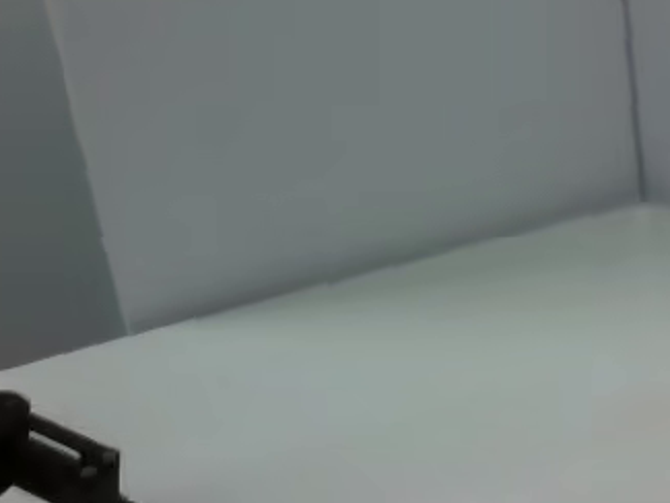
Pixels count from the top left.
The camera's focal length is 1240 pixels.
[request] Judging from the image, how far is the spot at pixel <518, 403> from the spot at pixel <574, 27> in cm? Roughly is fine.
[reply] Around 36cm.
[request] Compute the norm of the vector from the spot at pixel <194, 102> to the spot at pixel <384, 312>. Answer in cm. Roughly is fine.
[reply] About 19cm, straight-line.
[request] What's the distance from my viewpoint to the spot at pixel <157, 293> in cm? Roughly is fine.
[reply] 85cm or so.
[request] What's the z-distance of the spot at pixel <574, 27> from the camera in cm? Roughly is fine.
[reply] Close to 88cm.
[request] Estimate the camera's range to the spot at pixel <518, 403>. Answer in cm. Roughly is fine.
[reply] Maybe 62cm.
